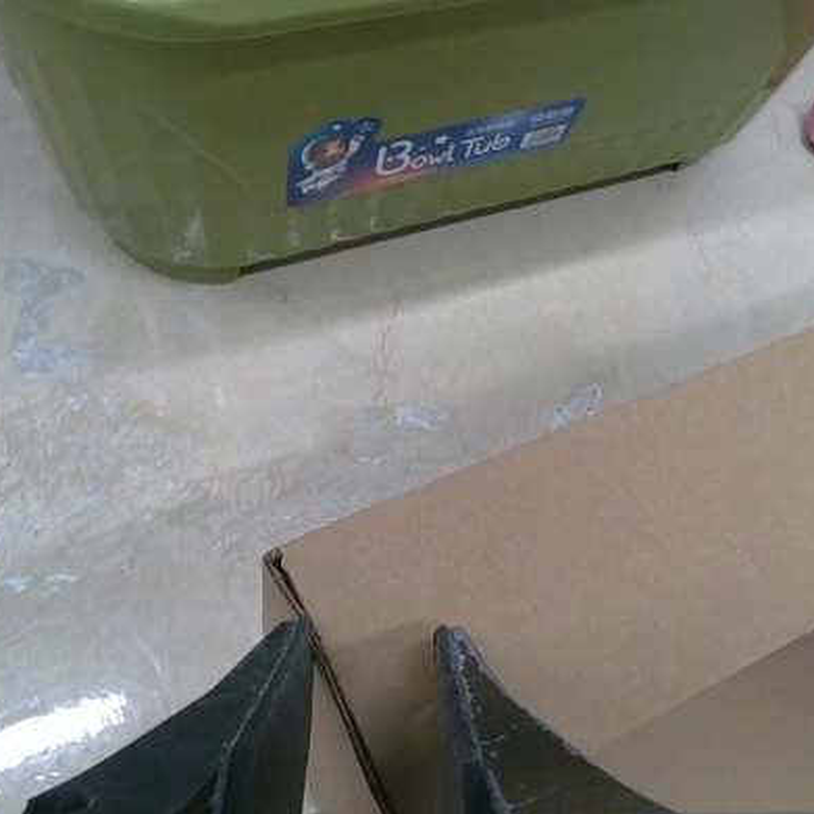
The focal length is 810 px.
> Pushing the cardboard at (800, 733) rightward: does that bring it nearer the image centre?
no
> If the camera pans steadily, which direction, left or right, makes the box at (633, 556) drop out of view soonest?
left
> If I poke the green tub at (230, 134) on its left side, will it slide toward the centre of the photo?
yes
